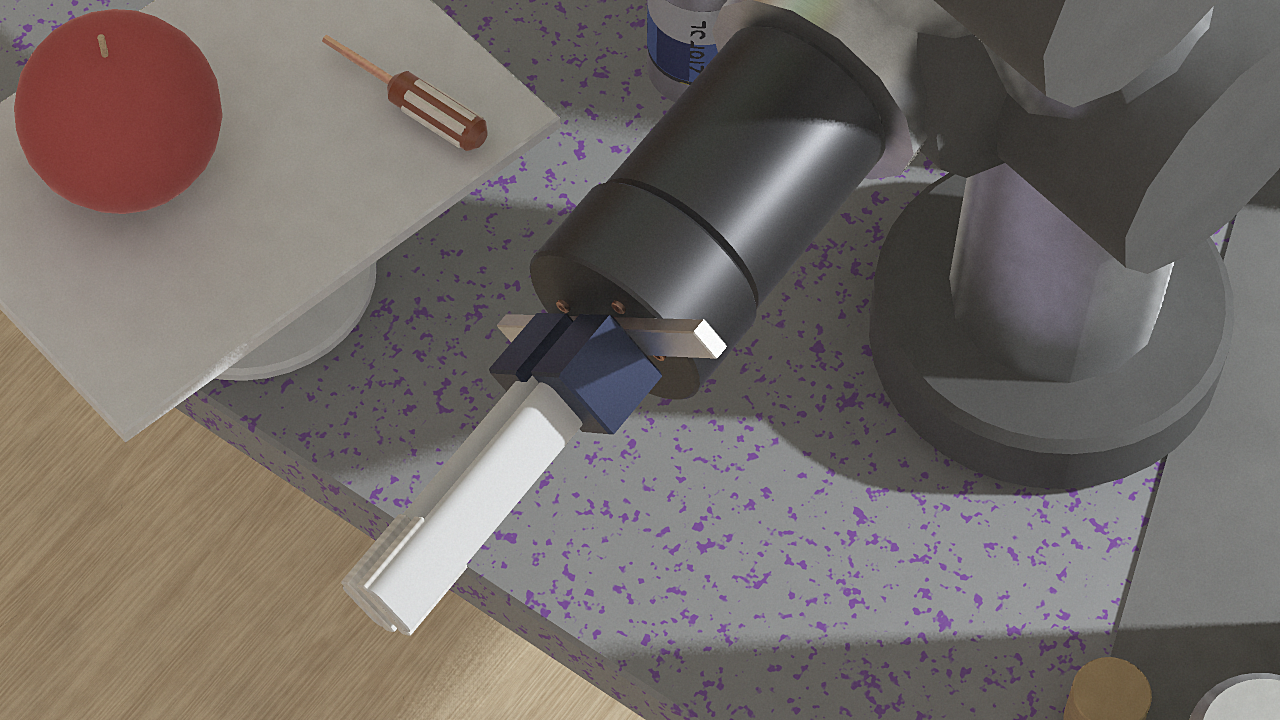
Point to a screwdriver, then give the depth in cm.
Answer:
(425, 103), 113.4 cm

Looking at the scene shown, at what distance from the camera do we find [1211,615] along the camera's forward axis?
113.5cm

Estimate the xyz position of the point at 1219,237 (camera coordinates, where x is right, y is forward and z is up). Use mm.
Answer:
(235, 1226, 50)

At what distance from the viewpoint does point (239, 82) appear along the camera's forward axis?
1156 millimetres

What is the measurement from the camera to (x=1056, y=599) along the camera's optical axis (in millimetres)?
1140

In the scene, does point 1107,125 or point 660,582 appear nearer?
point 1107,125

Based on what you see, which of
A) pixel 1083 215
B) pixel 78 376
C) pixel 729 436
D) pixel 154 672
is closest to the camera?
pixel 1083 215

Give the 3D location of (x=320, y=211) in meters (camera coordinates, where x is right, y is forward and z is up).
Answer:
(-0.119, 1.125, 0.055)

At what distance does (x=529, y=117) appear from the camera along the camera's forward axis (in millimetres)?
1148

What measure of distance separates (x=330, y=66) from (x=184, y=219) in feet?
0.286

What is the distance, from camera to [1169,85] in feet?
3.188

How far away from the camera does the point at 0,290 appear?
43.53 inches

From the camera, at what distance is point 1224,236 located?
122.7cm

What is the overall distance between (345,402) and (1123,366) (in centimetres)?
30.2

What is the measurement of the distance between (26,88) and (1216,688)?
1.533ft

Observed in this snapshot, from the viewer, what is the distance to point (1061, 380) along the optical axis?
1147 millimetres

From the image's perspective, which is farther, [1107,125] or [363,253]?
[363,253]

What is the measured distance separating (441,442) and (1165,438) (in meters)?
0.279
